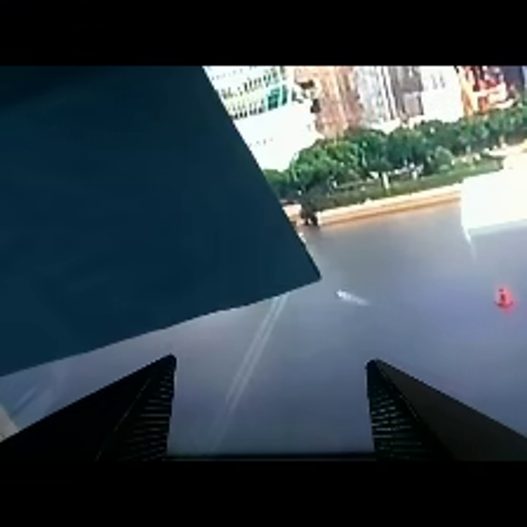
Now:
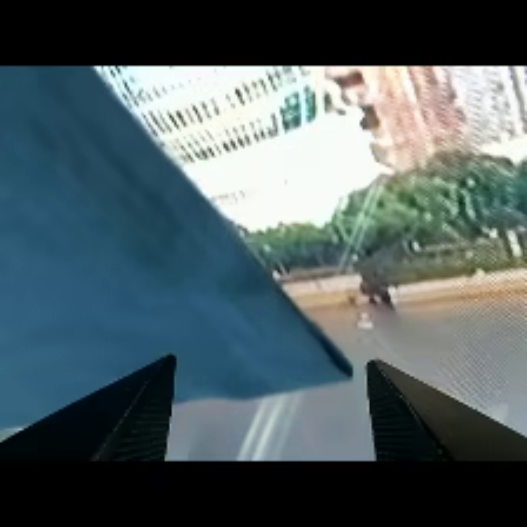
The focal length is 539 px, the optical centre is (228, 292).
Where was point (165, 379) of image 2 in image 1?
on the gripper
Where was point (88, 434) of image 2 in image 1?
on the gripper
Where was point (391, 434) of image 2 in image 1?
on the gripper
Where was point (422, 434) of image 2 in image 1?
on the gripper
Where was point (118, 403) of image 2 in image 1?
on the gripper
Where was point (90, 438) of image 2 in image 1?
on the gripper
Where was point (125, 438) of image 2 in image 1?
on the gripper
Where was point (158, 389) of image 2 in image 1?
on the gripper
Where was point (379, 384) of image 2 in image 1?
on the gripper
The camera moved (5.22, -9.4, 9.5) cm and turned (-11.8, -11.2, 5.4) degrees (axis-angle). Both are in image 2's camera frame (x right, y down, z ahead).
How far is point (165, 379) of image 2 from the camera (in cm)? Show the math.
Match in image 1: it moves with the camera, so can't triangulate
Depth by eye ≈ 15.4 cm
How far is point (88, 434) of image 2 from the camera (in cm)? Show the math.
Match in image 1: it moves with the camera, so can't triangulate
Depth by eye ≈ 10.9 cm
